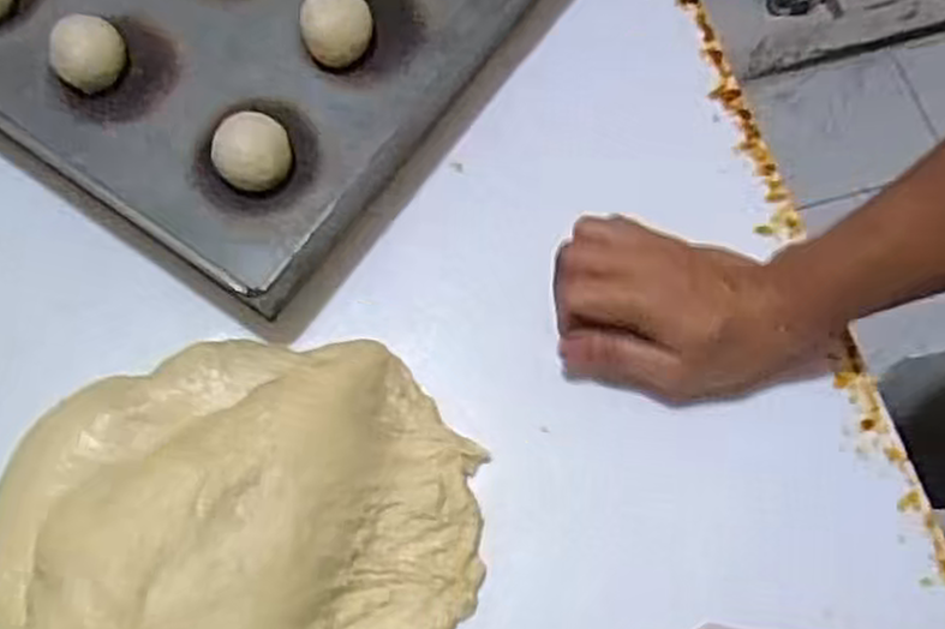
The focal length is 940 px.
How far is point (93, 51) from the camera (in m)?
0.59
